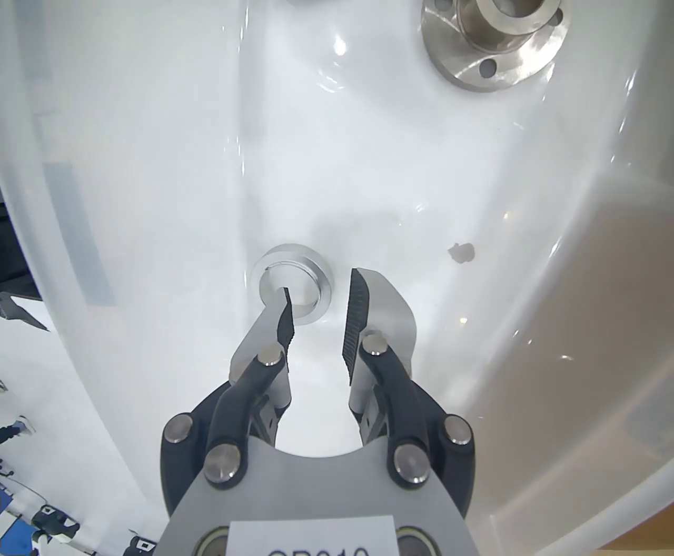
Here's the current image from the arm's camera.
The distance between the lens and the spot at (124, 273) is 18.2cm.
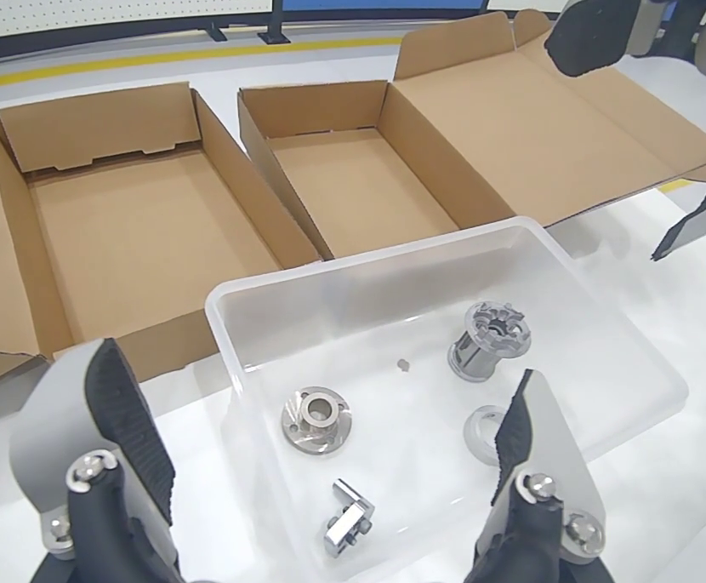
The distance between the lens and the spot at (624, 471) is 35.1cm.
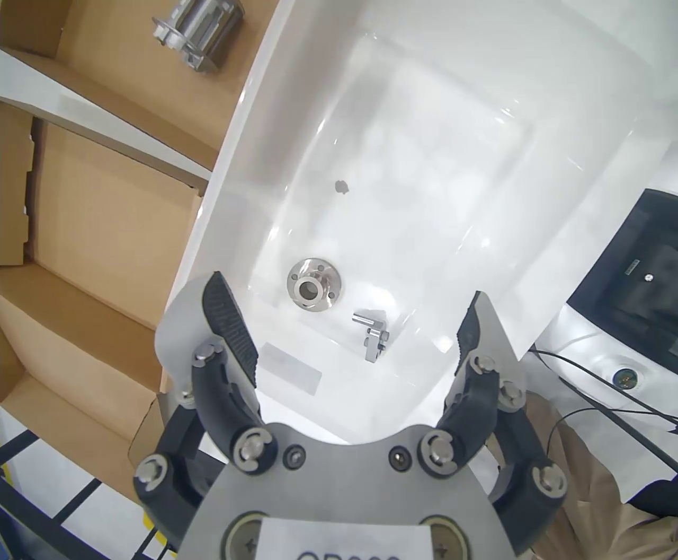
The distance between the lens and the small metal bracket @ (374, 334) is 25.1cm.
